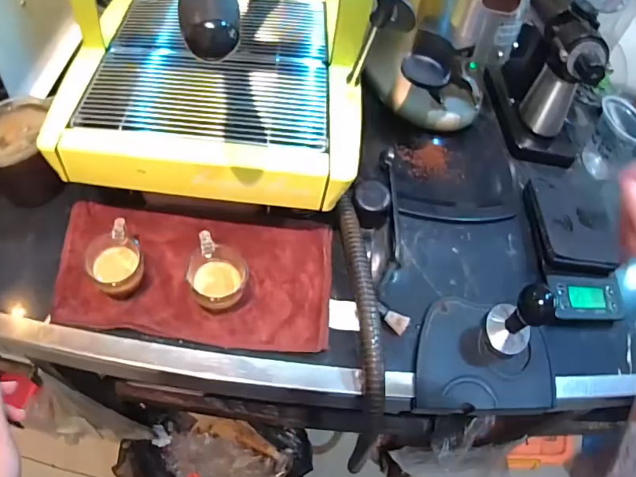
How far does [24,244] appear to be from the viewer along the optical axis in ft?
1.570

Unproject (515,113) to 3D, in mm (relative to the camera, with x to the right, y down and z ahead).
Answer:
(313, -180, 685)

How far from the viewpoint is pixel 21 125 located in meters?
0.457

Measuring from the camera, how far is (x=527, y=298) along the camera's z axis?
441mm

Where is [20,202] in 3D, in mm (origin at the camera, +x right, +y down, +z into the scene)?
(-351, -42, 499)

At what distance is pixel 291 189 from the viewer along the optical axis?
433 millimetres

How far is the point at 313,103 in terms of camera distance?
472 mm

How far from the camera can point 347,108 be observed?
469 millimetres

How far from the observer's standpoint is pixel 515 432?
0.723 meters

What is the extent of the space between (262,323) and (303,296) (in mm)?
51

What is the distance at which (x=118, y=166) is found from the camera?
1.367 ft

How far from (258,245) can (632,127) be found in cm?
62.4

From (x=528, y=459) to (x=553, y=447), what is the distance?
88 millimetres

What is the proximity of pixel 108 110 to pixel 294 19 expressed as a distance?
26.3 cm

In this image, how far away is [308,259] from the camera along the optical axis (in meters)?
0.514

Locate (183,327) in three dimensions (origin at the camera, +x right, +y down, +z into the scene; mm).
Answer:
(-128, 88, 451)

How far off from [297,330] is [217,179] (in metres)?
0.166
